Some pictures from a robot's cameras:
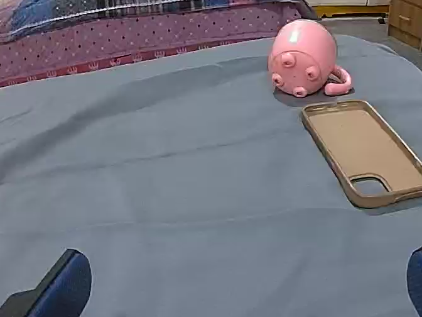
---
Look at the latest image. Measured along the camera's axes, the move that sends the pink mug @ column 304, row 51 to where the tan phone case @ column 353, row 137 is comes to 3.6 centimetres to the right, 9.4 centimetres down and 5.9 centimetres back.
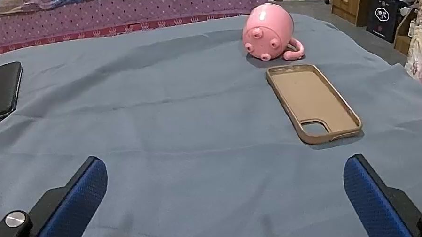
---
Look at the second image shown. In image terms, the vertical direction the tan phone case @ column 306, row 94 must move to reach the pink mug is up.
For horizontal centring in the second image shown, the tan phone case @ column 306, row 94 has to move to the left.
